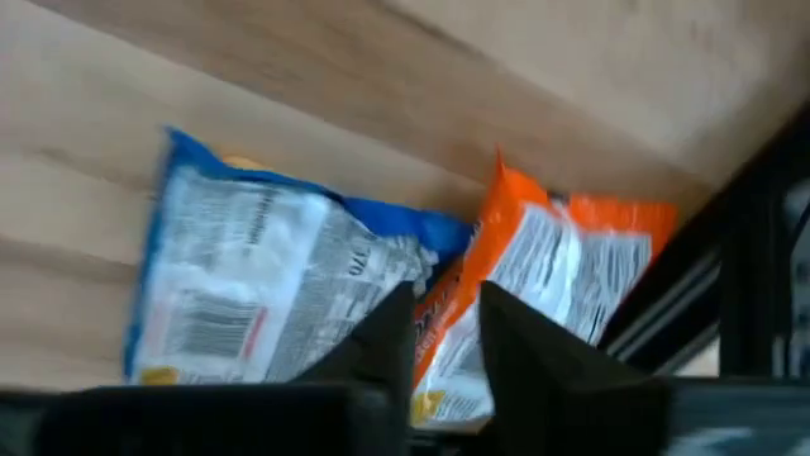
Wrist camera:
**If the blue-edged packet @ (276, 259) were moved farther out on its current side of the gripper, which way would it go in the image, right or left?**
left

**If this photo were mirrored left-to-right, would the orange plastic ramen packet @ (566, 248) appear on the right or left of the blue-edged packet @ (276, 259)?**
left

